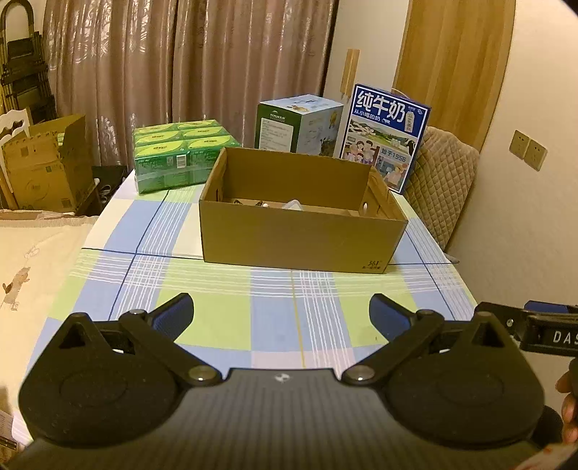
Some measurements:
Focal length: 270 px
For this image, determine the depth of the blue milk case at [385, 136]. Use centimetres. I'd say 69.6 centimetres.
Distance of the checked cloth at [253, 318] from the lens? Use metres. 0.383 metres.
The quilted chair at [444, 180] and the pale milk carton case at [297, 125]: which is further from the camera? The quilted chair is further away.
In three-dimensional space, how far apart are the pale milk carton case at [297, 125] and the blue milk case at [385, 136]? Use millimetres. Roughly 285 millimetres in a straight line.
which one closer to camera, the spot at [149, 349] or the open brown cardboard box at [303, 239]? The spot at [149, 349] is nearer the lens.
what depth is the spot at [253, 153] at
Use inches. That's 21.6 inches.
